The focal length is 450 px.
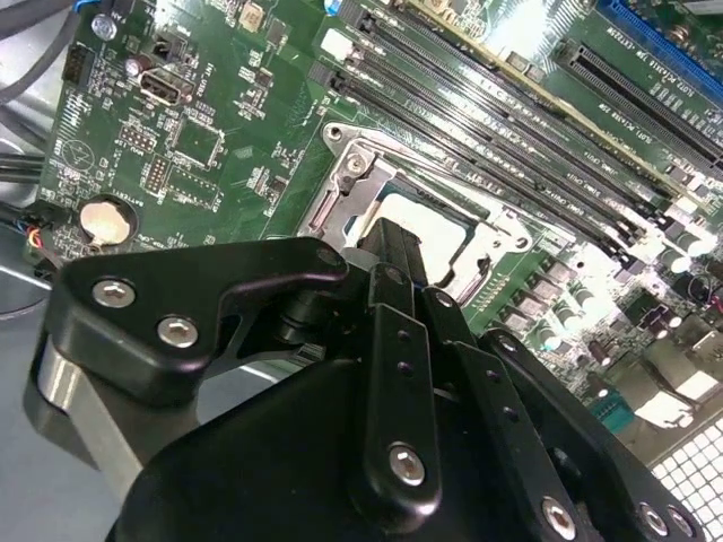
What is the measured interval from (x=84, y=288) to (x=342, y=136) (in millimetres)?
125

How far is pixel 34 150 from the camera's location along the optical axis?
190mm

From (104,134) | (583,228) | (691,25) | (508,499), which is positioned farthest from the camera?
(583,228)

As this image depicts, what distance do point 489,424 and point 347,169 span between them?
12.0 centimetres

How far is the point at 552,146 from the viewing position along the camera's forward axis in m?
0.177

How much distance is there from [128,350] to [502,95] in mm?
155

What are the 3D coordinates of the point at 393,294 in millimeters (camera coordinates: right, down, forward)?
(9, 6, 114)

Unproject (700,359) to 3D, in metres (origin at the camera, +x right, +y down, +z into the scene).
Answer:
(0.167, 0.045, 0.216)

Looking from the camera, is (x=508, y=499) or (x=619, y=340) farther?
(x=619, y=340)

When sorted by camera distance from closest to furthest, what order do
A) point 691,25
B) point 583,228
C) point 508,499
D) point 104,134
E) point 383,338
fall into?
1. point 508,499
2. point 383,338
3. point 691,25
4. point 104,134
5. point 583,228

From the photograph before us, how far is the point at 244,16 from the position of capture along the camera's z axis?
15.4cm

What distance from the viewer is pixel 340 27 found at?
154 millimetres

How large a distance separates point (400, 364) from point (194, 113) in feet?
0.447

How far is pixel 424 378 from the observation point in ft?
0.272

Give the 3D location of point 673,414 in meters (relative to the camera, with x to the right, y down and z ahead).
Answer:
(0.151, 0.070, 0.213)

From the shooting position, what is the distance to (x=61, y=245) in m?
0.197

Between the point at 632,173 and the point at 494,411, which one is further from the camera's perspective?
the point at 632,173

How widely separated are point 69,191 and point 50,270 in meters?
0.038

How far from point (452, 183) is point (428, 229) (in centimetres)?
2.1

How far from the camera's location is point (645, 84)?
167 millimetres

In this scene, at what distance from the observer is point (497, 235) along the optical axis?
0.630ft

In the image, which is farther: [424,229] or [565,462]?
[424,229]

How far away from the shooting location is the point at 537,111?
170 mm
